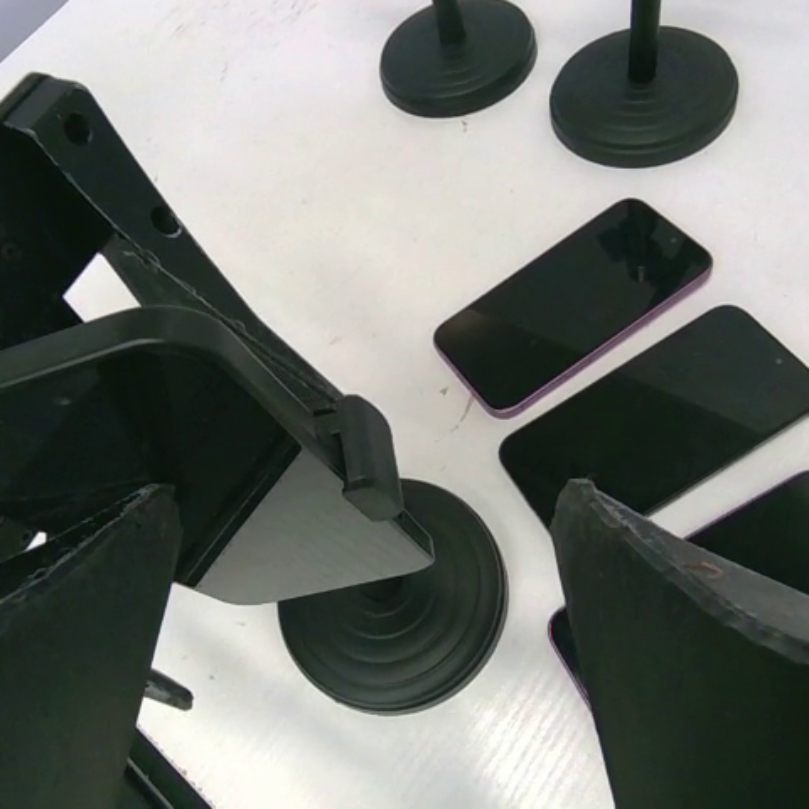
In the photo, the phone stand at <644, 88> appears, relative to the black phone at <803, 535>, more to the left.
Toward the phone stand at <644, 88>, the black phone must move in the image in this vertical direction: up.
